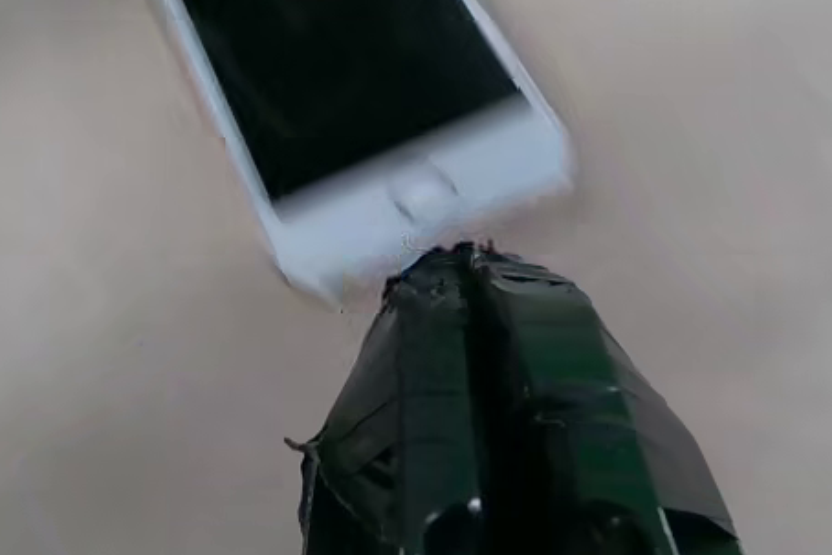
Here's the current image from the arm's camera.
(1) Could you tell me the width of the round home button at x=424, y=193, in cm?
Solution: 1.1 cm or so.
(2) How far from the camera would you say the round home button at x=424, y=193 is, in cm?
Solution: Approximately 13.0 cm.
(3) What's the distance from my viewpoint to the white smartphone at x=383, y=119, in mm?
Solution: It's roughly 134 mm from the lens.
